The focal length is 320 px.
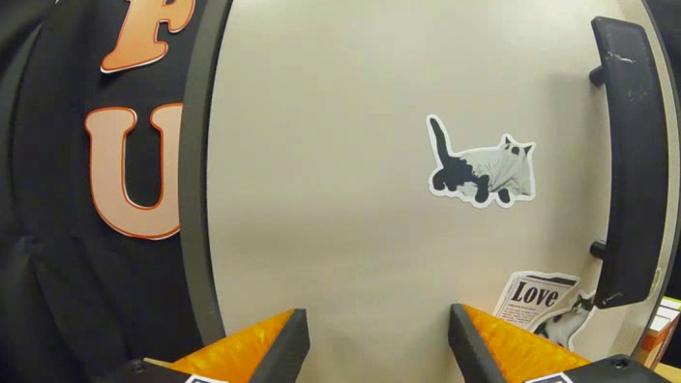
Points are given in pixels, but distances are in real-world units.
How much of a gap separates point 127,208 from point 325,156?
61.6 centimetres

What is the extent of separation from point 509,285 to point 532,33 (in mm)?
176

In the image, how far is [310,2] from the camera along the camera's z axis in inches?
6.01

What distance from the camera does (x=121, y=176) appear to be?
0.549 m

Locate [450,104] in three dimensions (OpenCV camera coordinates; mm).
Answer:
(57, -51, 149)

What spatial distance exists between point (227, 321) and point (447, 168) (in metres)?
0.163

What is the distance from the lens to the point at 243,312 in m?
0.165

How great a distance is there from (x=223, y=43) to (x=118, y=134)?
562mm

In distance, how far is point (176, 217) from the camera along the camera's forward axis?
0.583m

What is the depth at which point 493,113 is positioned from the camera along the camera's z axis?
0.147 m

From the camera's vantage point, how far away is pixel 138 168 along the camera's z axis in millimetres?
555

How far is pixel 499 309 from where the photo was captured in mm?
153

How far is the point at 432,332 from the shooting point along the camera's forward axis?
0.158 metres

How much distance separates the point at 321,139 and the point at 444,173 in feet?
0.217

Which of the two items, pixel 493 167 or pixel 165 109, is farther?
pixel 165 109

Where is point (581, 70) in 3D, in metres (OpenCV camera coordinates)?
(0.151, -0.086, 0.137)

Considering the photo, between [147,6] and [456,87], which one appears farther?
[147,6]

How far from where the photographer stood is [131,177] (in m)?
0.553

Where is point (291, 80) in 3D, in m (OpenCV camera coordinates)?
(-0.028, -0.067, 0.156)

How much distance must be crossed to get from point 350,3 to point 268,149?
109 millimetres
